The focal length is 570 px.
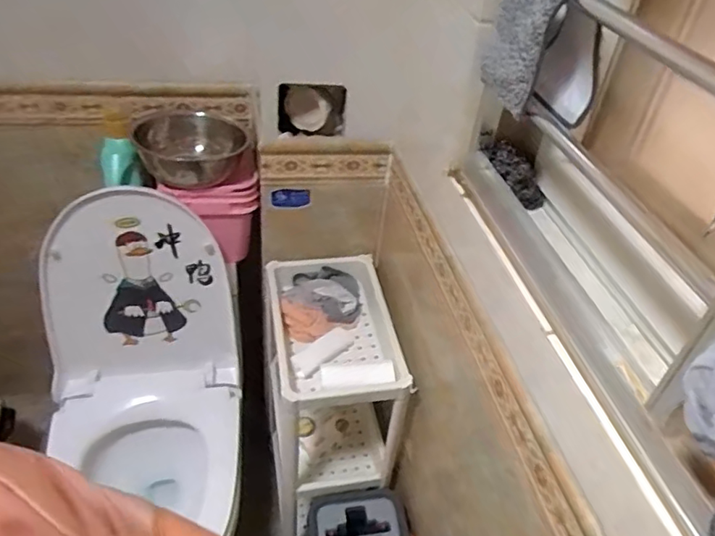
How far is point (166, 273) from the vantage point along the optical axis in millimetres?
1223

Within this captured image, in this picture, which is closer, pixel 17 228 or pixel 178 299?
pixel 178 299

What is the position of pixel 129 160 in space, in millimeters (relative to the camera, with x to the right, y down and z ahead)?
(-486, -229, 1227)

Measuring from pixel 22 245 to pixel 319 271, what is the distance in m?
0.843

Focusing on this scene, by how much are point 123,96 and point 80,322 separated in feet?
1.636

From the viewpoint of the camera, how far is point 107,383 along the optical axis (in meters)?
1.307

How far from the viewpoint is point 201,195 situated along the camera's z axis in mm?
1161

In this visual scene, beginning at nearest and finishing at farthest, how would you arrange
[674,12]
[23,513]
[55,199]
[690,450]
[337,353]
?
1. [23,513]
2. [690,450]
3. [674,12]
4. [337,353]
5. [55,199]

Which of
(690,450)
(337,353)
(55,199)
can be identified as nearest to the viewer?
(690,450)

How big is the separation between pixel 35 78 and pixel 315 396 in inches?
36.44

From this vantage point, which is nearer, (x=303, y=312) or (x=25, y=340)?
(x=303, y=312)

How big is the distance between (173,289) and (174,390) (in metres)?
0.256

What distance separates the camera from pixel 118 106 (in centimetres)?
126.2

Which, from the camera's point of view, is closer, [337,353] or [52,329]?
[337,353]

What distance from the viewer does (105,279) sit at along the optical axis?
1.215 metres

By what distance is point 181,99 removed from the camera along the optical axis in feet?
4.094

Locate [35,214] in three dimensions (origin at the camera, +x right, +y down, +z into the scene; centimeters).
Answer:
(-82.6, -13.6, 147.8)

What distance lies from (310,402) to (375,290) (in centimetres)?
36.8

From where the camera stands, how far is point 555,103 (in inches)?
26.47

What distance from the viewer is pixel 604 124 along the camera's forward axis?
0.697 m

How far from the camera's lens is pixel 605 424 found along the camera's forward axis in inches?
21.01

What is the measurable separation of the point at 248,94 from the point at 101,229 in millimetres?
434

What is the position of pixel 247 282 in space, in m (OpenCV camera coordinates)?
(-0.276, 0.037, 1.439)
